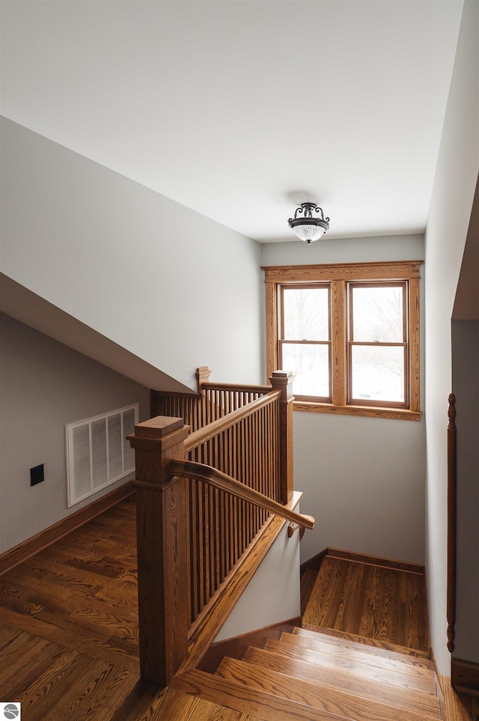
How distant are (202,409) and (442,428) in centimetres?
188

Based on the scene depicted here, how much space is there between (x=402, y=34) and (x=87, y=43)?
3.42 ft

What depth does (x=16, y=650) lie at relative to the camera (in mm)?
1912

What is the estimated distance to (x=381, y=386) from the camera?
499 centimetres

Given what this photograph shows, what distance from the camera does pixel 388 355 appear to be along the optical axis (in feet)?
16.2

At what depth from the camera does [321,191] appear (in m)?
3.17

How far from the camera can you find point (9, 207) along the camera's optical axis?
195 centimetres

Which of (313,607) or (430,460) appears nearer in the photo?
(430,460)

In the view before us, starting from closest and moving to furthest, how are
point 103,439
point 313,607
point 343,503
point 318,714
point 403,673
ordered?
point 318,714
point 403,673
point 103,439
point 313,607
point 343,503

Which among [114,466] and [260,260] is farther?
[260,260]

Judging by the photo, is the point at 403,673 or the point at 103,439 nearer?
the point at 403,673

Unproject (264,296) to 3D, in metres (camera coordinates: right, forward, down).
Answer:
(0.29, 5.32, -0.75)

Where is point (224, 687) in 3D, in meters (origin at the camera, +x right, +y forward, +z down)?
(-0.05, 1.60, 1.15)

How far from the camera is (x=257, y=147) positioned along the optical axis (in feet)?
7.89

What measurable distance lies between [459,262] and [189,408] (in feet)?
8.59

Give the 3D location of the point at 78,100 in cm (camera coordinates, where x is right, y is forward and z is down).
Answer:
(-66, 187, -107)

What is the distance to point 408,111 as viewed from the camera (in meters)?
2.01

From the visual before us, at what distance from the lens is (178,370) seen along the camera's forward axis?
11.3 ft

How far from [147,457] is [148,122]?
1.53 meters

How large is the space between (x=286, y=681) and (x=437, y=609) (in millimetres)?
1410

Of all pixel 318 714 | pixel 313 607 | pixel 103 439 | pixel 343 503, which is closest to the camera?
pixel 318 714

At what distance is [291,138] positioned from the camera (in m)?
2.30

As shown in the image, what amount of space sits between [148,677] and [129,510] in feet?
6.36
